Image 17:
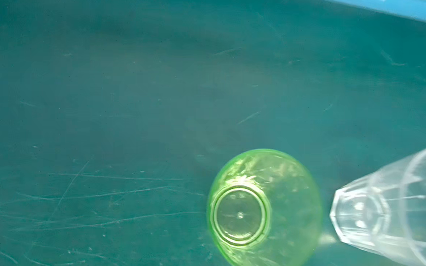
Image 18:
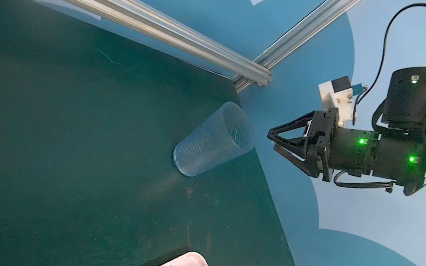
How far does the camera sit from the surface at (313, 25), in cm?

64.3 cm.

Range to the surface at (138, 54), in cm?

50.0 cm.

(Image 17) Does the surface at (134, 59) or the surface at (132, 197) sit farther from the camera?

The surface at (134, 59).

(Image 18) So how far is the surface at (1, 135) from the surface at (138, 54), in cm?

26.5 cm.

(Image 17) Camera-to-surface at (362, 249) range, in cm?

21.0 cm.

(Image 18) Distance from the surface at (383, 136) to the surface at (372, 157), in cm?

2.8 cm.

